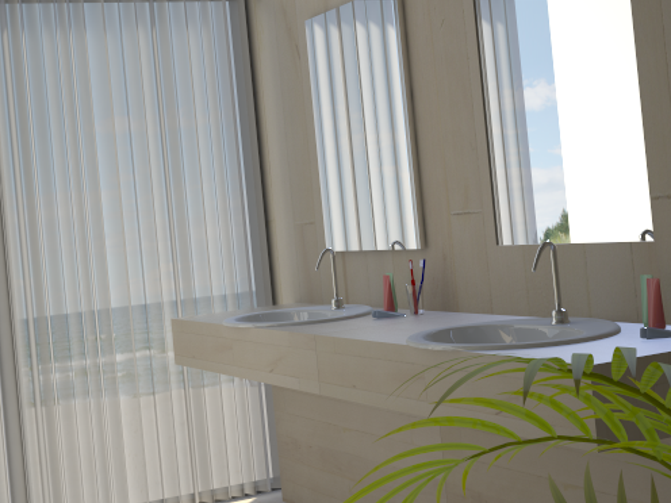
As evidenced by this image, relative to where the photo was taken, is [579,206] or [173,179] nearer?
[579,206]

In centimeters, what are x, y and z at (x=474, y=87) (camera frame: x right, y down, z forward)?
(41, -49, 360)

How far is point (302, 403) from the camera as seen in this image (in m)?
4.54

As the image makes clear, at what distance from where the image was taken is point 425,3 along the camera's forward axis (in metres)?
3.78

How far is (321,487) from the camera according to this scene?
4.47 metres

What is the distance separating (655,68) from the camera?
2943 mm

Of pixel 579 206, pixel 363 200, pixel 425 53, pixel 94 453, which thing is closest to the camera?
pixel 579 206

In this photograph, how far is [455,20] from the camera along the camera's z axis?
3653 millimetres

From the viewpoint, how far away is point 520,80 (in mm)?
3414

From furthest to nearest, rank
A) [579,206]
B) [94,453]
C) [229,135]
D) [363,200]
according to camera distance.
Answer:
[229,135]
[94,453]
[363,200]
[579,206]

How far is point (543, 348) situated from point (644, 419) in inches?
63.9

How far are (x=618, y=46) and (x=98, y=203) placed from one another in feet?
7.23

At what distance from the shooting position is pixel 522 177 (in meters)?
3.45

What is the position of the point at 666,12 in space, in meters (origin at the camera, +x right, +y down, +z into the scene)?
(0.79, -0.57, 2.89)

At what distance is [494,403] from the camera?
3.83 ft

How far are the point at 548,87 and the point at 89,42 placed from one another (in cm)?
200

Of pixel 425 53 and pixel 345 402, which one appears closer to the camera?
pixel 425 53

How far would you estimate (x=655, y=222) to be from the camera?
3.00 meters

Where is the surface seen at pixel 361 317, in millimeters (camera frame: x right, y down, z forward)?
(85, 213, 3938)

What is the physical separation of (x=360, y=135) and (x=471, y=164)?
63 cm

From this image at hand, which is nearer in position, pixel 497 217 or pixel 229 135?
pixel 497 217

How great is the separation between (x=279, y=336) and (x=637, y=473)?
1.22 metres

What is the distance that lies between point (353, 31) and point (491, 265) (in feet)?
3.43
